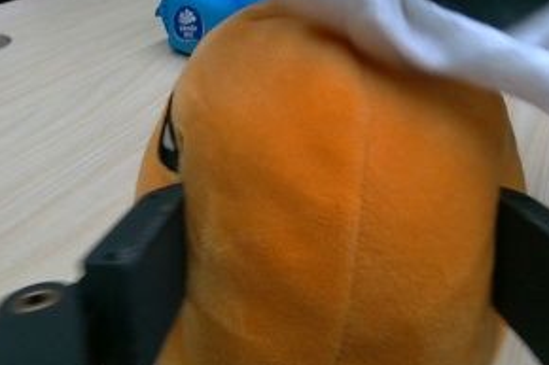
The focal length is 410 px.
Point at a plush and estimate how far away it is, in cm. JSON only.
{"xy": [349, 156], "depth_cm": 6.7}
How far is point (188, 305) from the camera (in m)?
0.082
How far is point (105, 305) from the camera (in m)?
0.063
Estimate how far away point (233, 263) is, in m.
0.073
